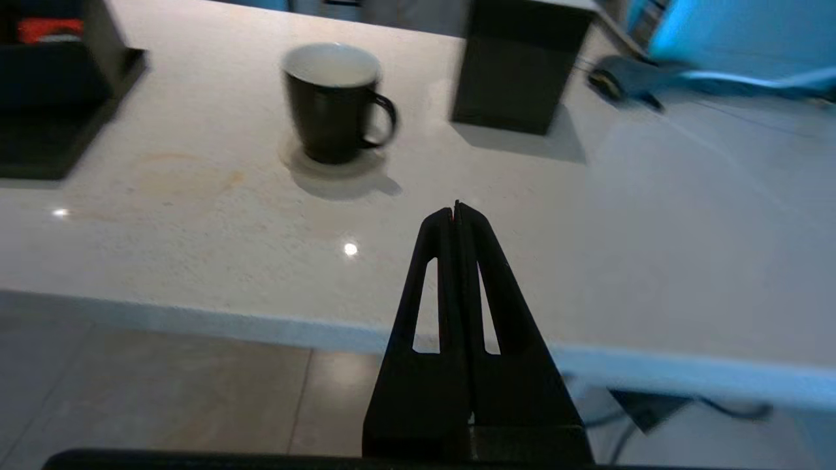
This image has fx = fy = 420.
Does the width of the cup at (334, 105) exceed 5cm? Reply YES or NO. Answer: YES
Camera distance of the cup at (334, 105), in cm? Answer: 35.7
